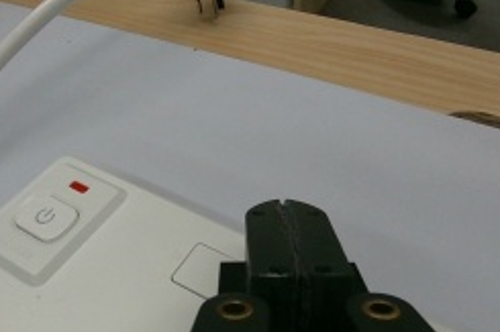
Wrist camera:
Would the power button seen at (x=47, y=216) make it through a 0.03 m-wide passage?
1. No
2. Yes
2. Yes
depth of the power button seen at (x=47, y=216)
1. 0.218 m
2. 0.129 m
2. 0.129 m
